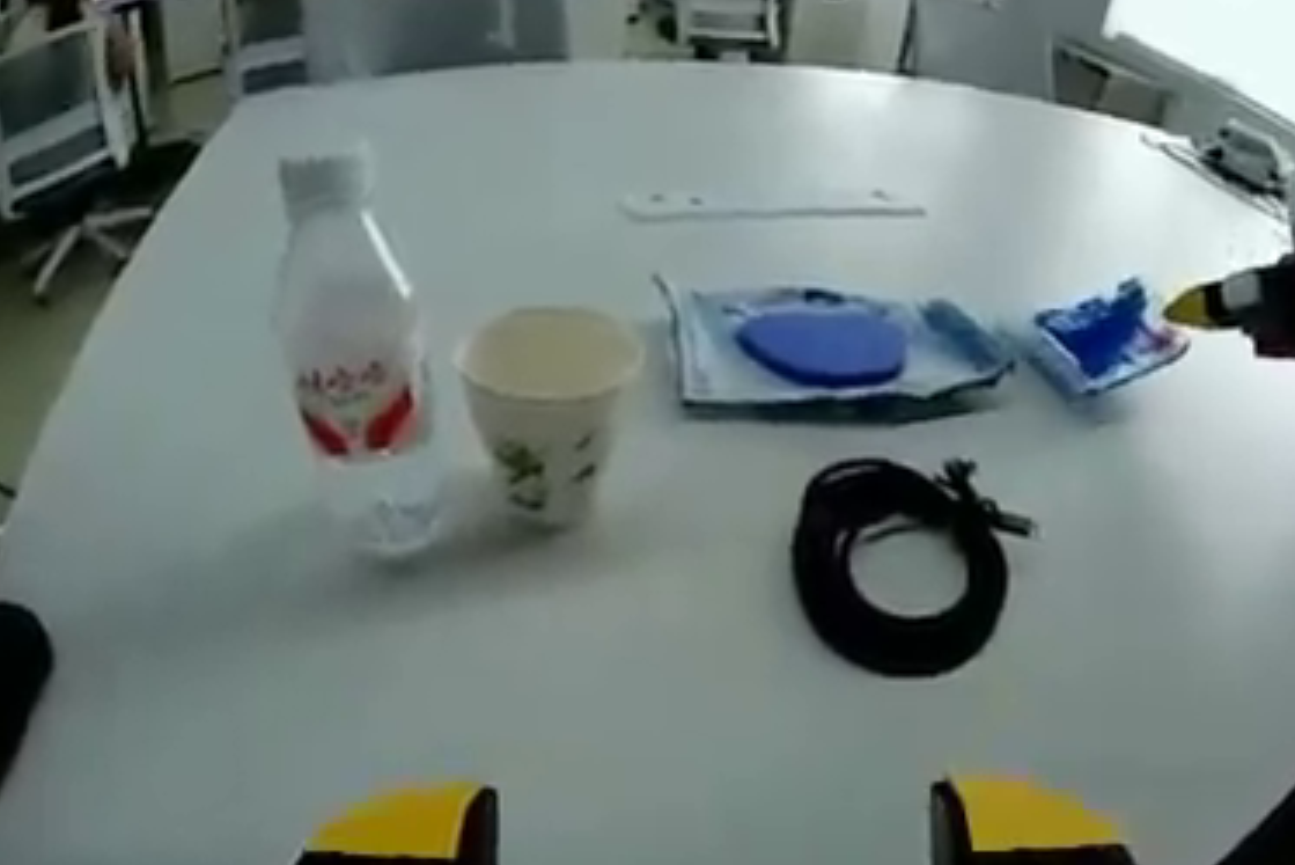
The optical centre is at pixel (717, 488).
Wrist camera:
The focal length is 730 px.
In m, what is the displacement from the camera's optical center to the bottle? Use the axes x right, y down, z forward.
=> (-0.122, -0.045, 0.223)
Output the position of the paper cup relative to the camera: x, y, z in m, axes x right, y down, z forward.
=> (-0.075, -0.043, 0.313)
